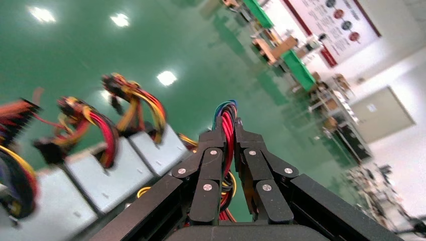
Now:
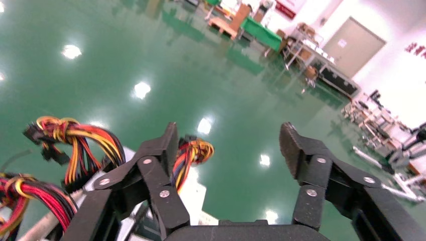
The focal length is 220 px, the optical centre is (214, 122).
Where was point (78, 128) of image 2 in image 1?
[142, 92]
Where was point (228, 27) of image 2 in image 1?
[269, 52]
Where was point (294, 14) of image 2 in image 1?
[336, 63]
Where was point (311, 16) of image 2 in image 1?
[350, 72]
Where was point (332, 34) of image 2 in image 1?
[364, 96]
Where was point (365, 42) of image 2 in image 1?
[394, 116]
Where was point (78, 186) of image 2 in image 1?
[124, 134]
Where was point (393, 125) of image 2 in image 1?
[393, 206]
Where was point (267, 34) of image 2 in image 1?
[303, 72]
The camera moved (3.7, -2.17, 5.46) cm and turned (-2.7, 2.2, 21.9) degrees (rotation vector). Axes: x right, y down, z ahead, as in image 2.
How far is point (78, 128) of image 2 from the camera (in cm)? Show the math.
Same point in image 1: (142, 92)
Lens distortion: small
With the camera's turn undone = (142, 92) rotated by (2.7, -2.2, -21.9) degrees = (124, 112)
Disparity in x = 124 - 78 = 46 px
Pixels from centre = 124 - 214 = -90 px
Depth = (focal length * move right - pixels from centre * move ahead) / disparity = (220 * 3.7 - (-90) * 5.46) / 46 = (814 - (-491.4)) / 46 = 1305.4 / 46 = 28.4 cm
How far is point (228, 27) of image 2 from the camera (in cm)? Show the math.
Same point in image 1: (269, 52)
Lens distortion: small
With the camera's turn undone = (269, 52) rotated by (2.7, -2.2, -21.9) degrees = (229, 27)
Disparity in x = 229 - 228 = 1 px, too small to triangulate
Depth ≈ 499.4 cm
